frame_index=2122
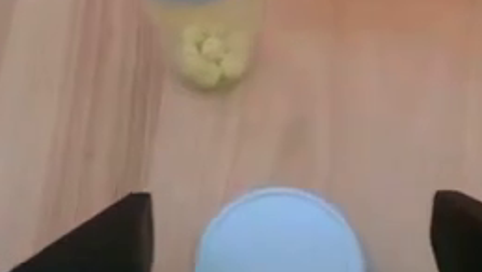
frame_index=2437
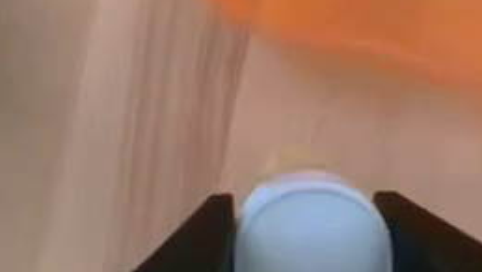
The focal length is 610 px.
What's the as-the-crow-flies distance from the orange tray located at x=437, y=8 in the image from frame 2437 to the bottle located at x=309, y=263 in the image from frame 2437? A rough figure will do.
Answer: 4 inches.
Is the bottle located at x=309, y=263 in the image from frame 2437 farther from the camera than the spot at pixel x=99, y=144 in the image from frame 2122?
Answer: No.
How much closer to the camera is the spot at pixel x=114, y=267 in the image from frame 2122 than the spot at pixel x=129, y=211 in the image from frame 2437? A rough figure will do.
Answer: 4 inches.
